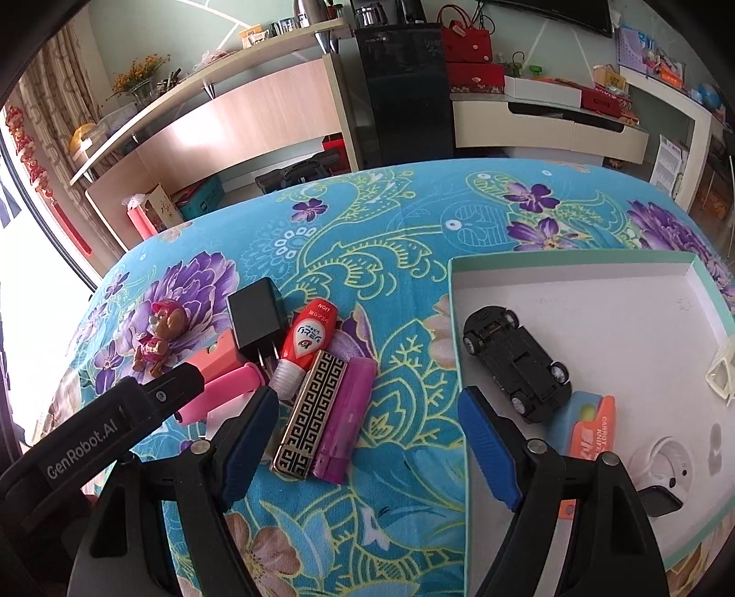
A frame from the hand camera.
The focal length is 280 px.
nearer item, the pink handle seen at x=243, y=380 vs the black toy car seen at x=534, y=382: The black toy car
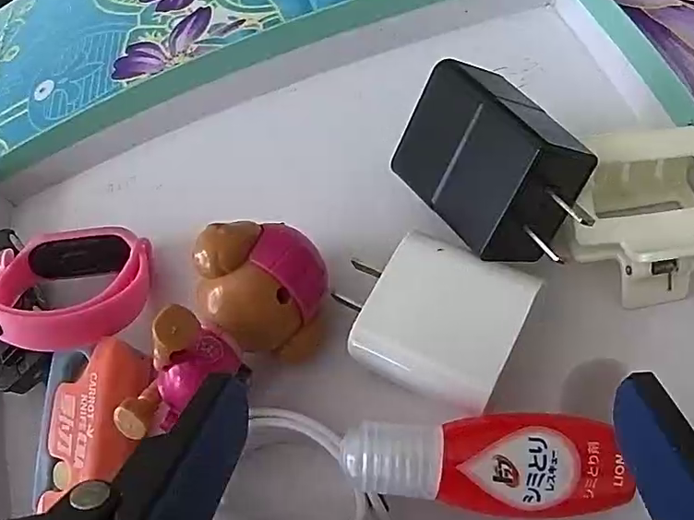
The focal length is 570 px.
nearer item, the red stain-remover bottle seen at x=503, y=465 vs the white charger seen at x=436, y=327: The red stain-remover bottle
